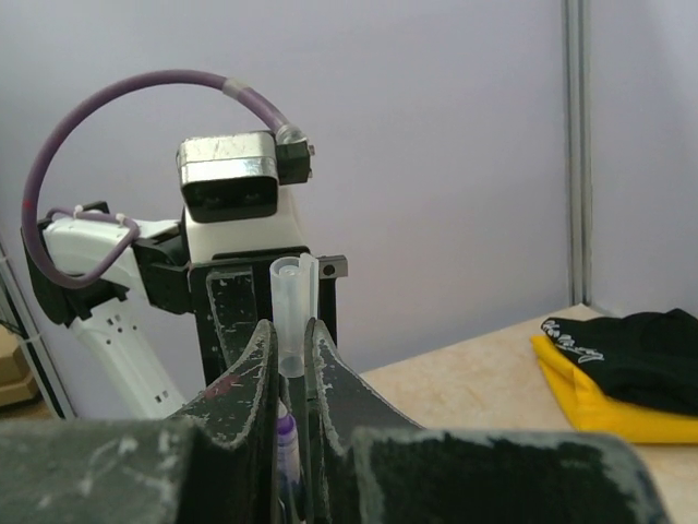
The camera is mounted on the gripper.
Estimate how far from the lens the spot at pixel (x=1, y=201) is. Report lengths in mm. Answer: Somewhere near 675 millimeters.
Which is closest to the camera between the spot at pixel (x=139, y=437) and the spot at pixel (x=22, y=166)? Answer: Should be the spot at pixel (x=139, y=437).
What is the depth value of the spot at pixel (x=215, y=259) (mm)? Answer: The camera is 228 millimeters from the spot at pixel (x=215, y=259).
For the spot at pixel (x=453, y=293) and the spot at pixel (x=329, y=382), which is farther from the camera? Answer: That would be the spot at pixel (x=453, y=293).
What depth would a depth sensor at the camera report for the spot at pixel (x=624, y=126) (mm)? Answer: Roughly 825 millimeters from the viewpoint.
